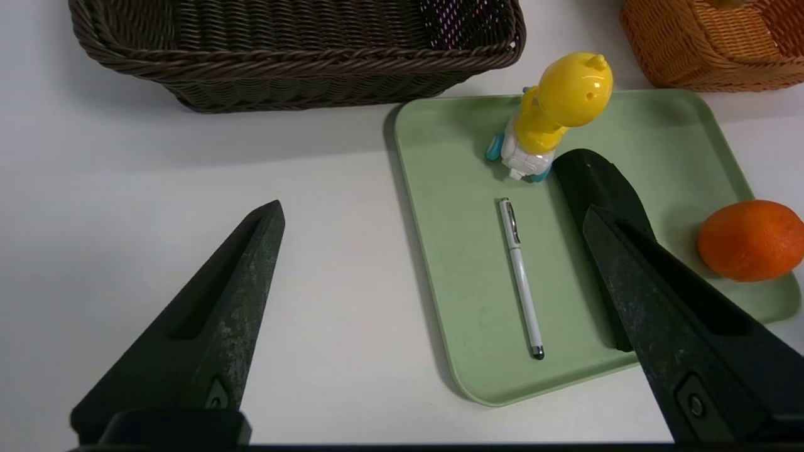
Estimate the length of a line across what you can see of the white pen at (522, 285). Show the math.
True span ≈ 13.8 cm
Endpoints: (504, 198), (539, 359)
Span in the image = √((539 − 504)² + (359 − 198)²) = 165 px
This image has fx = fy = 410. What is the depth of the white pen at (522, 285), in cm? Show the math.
Distance from the camera = focal length × true span / span in the image = 410 × 13.8 / 165 = 34.3 cm
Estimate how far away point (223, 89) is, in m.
0.284
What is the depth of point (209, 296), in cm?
8.5
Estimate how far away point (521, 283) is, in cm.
33.9
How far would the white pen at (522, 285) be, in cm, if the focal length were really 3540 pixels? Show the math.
Distance from the camera = focal length × true span / span in the image = 3540 × 13.8 / 165 = 296.1 cm
